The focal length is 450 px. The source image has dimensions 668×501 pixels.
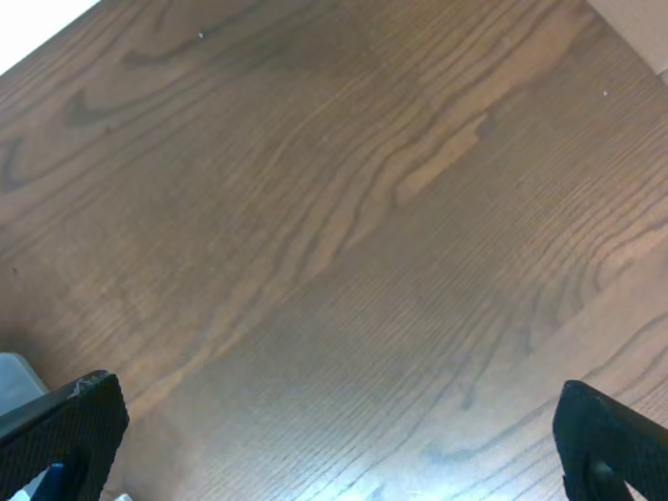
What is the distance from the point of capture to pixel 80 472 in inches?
3.29

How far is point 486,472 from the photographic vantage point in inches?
15.62

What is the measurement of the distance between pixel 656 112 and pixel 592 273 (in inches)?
6.67

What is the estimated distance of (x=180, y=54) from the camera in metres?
0.441

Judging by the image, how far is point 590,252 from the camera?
415 mm

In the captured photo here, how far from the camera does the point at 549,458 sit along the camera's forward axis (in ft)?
1.302

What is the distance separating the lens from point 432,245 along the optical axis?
1.370 ft

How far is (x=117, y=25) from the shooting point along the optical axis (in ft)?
1.460

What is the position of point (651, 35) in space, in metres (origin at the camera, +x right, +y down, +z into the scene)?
(0.309, -0.209, 0.435)

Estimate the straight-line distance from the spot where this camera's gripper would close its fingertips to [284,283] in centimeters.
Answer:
32.5

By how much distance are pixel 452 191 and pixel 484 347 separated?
0.146 metres

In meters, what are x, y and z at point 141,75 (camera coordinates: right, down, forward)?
(-0.189, -0.171, 0.439)

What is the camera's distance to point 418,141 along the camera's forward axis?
42.8 centimetres

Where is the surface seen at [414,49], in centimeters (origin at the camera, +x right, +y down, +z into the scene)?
(7.8, -19.6, 43.7)

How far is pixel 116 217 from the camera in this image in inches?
16.75

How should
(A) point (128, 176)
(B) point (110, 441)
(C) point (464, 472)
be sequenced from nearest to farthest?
(B) point (110, 441) < (C) point (464, 472) < (A) point (128, 176)

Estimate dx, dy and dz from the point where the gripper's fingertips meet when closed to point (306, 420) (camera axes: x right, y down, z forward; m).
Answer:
(-0.024, 0.118, 0.309)

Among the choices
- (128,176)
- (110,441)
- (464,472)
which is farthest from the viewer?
(128,176)

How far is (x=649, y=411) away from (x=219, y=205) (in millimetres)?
432

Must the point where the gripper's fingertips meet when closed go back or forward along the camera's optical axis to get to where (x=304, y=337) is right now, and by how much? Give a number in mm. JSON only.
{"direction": "forward", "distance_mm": 316}

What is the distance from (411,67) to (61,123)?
1.130 ft

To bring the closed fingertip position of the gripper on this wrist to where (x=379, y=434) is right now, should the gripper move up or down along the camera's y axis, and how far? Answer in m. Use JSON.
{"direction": "down", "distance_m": 0.130}

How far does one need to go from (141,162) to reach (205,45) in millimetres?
131

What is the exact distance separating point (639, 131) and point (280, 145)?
0.342 metres

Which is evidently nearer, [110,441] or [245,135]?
[110,441]

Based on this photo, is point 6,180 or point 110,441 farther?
point 6,180
